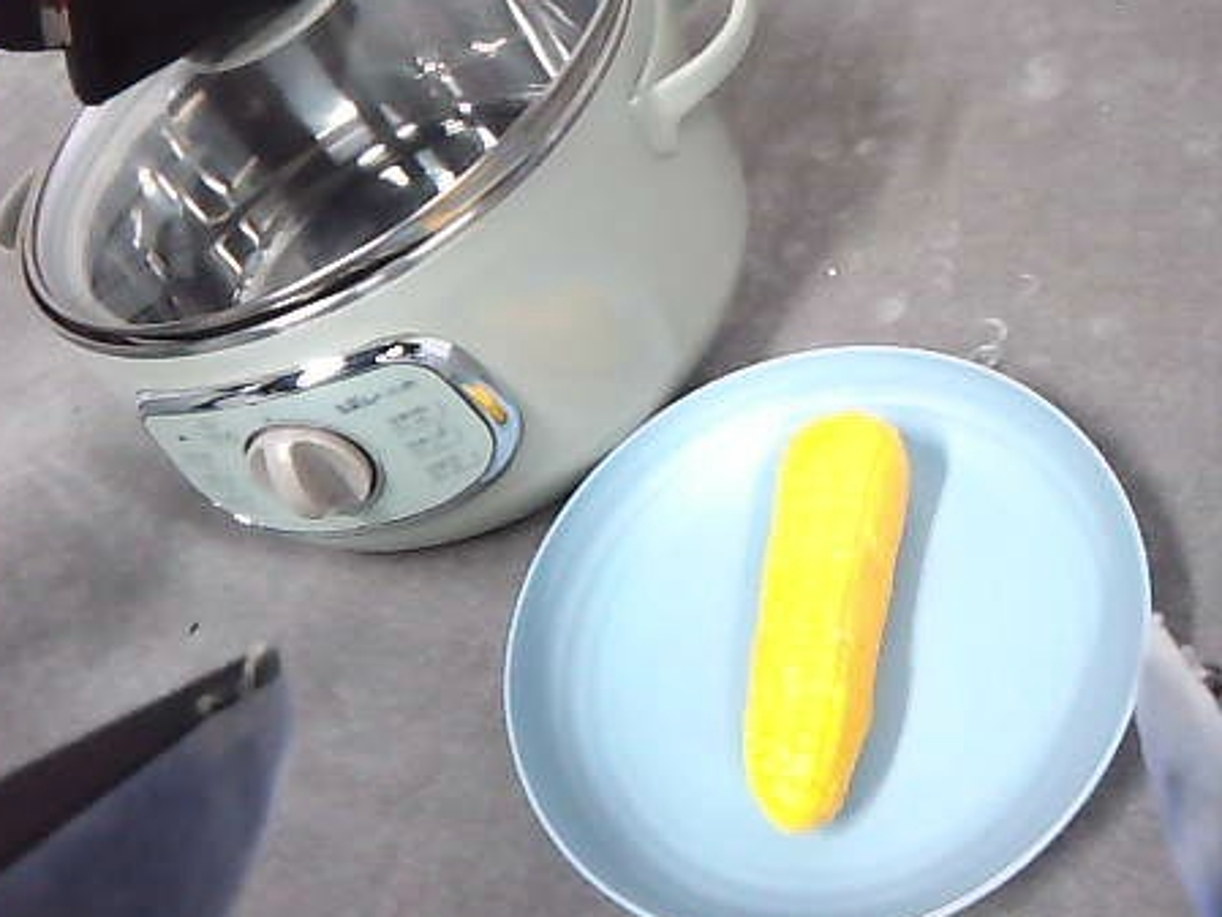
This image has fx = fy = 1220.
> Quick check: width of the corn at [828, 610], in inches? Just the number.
1.5
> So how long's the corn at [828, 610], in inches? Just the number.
5.1
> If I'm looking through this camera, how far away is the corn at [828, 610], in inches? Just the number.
13.7
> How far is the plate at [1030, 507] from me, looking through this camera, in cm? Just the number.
38.4
